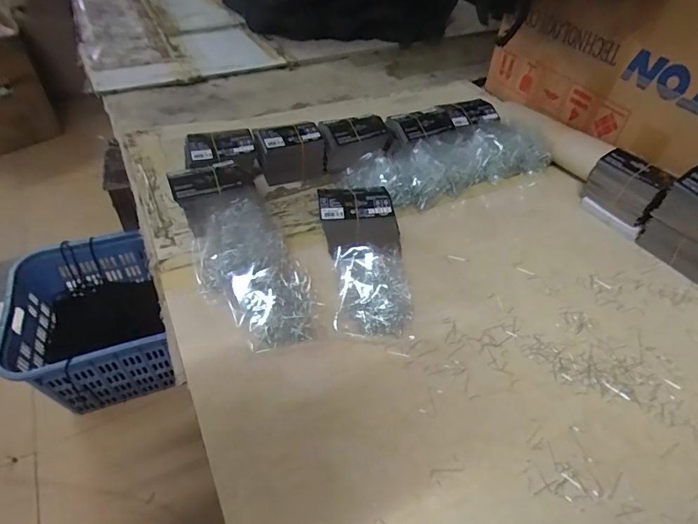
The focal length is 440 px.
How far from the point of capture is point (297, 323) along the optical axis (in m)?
0.51

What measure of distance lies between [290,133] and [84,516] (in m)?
0.97

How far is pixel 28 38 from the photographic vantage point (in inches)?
70.60

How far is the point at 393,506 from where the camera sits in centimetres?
38.7

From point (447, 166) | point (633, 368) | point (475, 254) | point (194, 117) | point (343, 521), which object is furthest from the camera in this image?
point (194, 117)

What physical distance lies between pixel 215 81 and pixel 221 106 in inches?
4.41

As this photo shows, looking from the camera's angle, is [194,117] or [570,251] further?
[194,117]

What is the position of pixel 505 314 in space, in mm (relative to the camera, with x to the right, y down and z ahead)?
(196, 65, 546)

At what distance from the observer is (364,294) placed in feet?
1.77

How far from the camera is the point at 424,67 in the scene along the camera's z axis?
1.10 meters

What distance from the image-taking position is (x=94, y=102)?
6.769ft

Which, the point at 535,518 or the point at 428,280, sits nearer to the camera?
the point at 535,518

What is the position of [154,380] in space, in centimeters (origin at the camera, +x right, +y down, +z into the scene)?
(-50.1, 30.4, 112.2)

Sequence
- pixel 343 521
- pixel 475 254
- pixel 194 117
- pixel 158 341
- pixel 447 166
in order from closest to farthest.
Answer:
pixel 343 521, pixel 475 254, pixel 447 166, pixel 194 117, pixel 158 341

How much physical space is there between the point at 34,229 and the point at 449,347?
5.753 ft

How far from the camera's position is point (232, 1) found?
3.861 feet

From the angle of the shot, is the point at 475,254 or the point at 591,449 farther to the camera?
the point at 475,254

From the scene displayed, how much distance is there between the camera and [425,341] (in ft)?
1.67

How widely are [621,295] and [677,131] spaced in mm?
313

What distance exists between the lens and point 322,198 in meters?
0.58

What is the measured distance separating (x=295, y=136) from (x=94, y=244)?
2.652 feet

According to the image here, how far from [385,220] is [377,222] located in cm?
1.1

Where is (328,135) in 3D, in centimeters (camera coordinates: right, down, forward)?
(-3.4, -20.5, 70.8)
